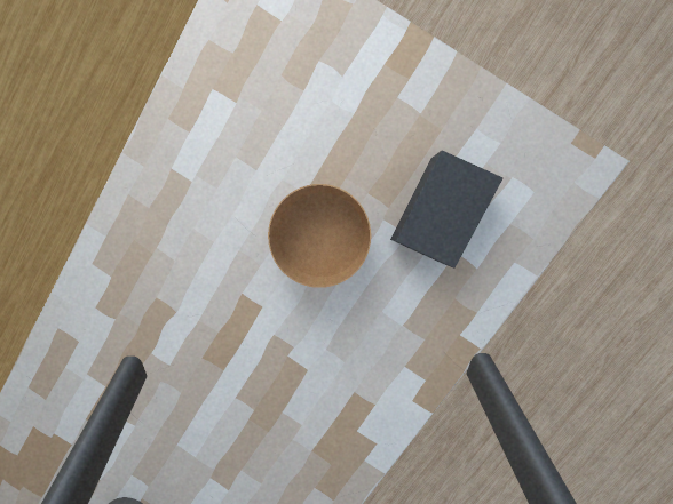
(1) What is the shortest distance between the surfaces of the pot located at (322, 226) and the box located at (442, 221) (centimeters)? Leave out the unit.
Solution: 3
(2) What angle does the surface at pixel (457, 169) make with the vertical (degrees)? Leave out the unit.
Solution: 90
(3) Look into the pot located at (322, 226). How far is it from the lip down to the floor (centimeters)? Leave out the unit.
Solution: 6
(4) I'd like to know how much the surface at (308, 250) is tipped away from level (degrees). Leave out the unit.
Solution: 0
